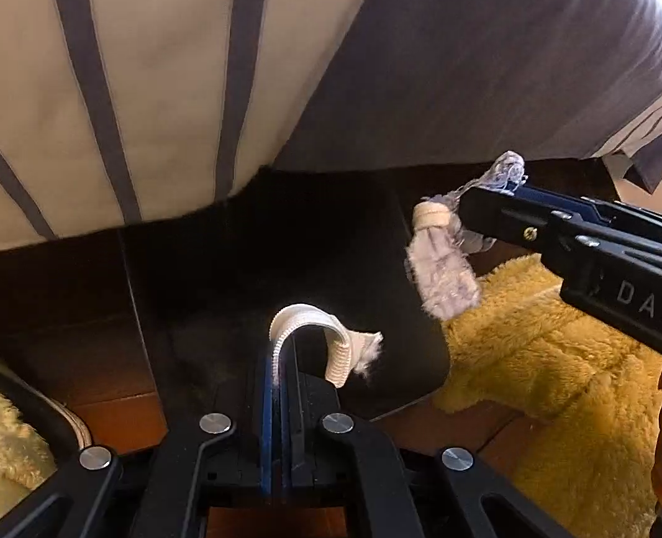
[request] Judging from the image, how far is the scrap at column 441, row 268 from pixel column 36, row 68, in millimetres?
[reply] Approximately 184 mm.
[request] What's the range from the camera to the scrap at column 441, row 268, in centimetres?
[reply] Approximately 18.0 cm.
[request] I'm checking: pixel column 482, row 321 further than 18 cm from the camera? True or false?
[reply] True.
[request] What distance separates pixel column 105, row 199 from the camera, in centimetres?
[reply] Approximately 16.1 cm.
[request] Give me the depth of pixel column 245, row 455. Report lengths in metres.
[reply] Approximately 0.072 m.
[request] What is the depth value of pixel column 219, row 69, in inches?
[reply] Approximately 4.5 in.
